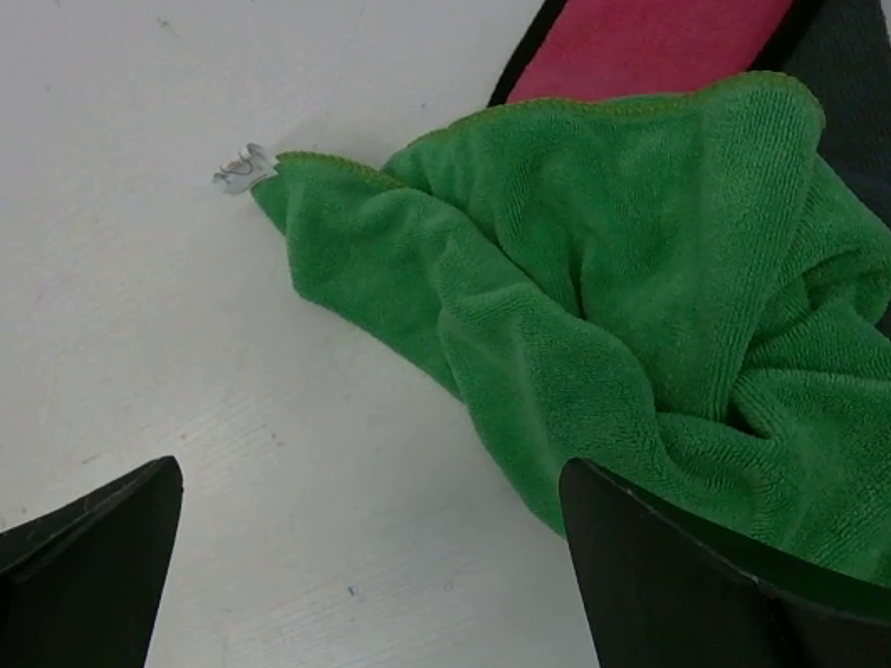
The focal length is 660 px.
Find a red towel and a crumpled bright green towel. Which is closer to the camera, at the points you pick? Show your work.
Red towel: at (656, 34), depth ≈ 24.8 cm
Crumpled bright green towel: at (614, 304), depth ≈ 21.6 cm
Compare the depths: 21.6 < 24.8
Closer to the camera: crumpled bright green towel
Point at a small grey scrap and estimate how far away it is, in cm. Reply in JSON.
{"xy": [240, 167], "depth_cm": 27.5}
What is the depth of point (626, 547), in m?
0.112
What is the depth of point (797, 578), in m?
0.081
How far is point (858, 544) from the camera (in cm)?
18.9
